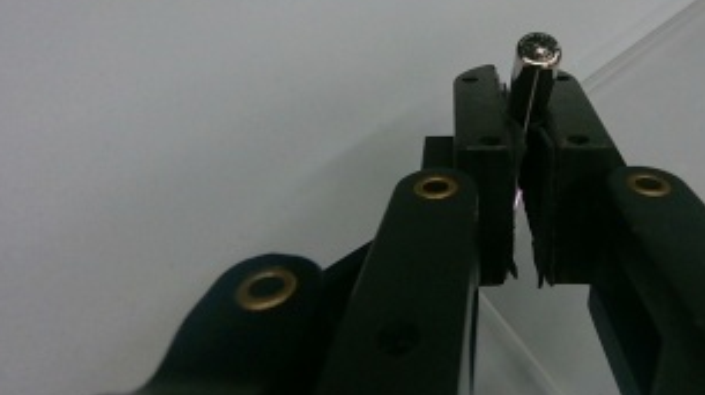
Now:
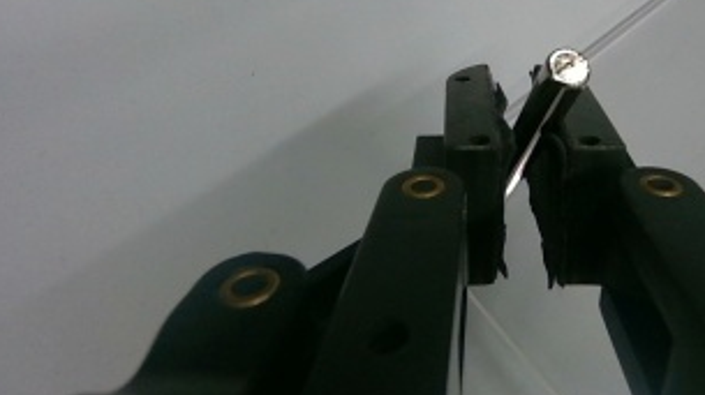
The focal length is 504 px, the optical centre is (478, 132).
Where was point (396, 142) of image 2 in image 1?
[413, 149]
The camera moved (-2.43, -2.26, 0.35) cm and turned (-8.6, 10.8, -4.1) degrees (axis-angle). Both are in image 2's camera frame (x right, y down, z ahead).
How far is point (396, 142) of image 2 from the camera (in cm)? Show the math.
Same point in image 1: (413, 149)
Lens distortion: small
With the camera's turn undone = (413, 149) rotated by (8.6, -10.8, 4.1) degrees = (314, 63)
Shift in x = 314 − 396 = -82 px
Pixels from centre = 314 − 478 = -164 px
Depth = (focal length × move right − pixels from centre × move ahead) / shift = (504 × (-2.43) − (-164) × 0.35) / (-82) = (-1224.72 − (-57.4)) / (-82) = -1167.32 / (-82) = 14.2 cm
